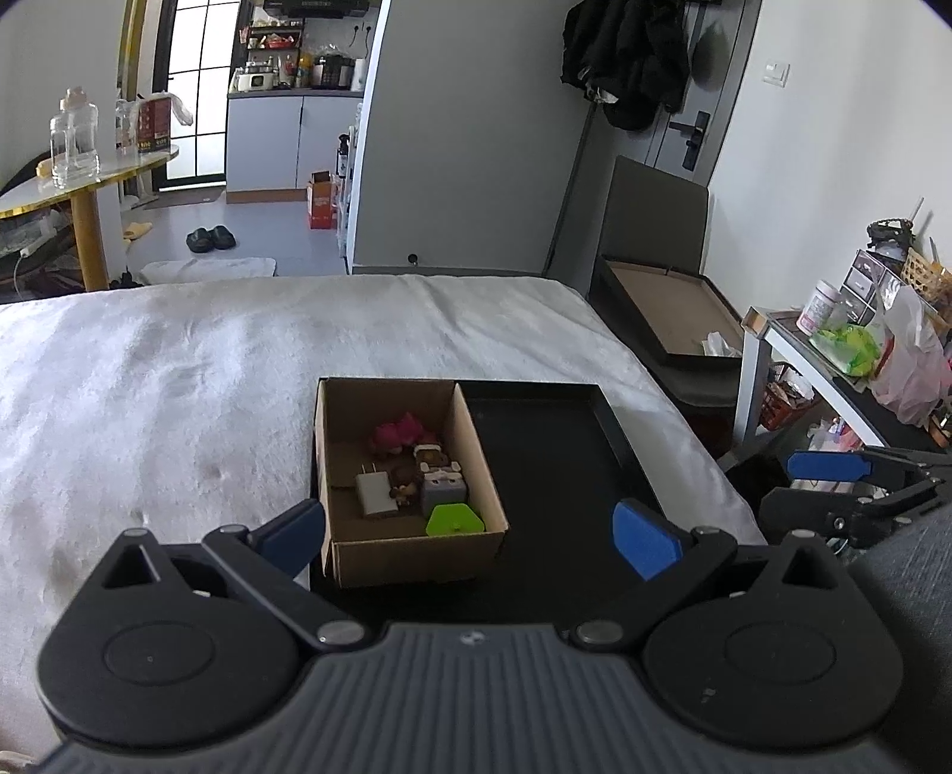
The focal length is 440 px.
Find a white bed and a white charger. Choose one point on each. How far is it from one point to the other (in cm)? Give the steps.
White bed: pixel (149, 381), depth ≈ 51.5 cm
White charger: pixel (375, 496), depth ≈ 42.4 cm
Gap in the image plane ≈ 38.7 cm
Depth gap = 51.5 - 42.4 = 9.1 cm
Straight-line distance = √(gap in the image plane² + depth gap²) = √(38.7² + 9.1²) = 39.8 cm
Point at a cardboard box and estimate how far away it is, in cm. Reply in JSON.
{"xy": [411, 551], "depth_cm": 33.3}
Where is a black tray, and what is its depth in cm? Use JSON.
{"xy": [554, 440], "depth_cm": 58.0}
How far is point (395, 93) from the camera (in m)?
1.33
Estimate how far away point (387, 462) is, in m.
0.48
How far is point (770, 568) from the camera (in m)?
0.07
